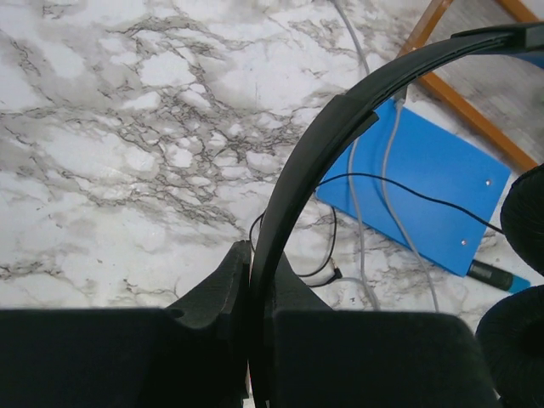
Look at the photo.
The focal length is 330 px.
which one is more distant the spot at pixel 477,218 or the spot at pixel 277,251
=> the spot at pixel 477,218
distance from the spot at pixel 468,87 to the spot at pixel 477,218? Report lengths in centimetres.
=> approx. 18.1 cm
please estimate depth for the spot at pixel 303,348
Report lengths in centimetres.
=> approx. 3.1 cm
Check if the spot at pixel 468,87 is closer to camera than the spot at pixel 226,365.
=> no
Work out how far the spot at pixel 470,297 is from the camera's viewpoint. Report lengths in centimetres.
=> approx. 45.5 cm
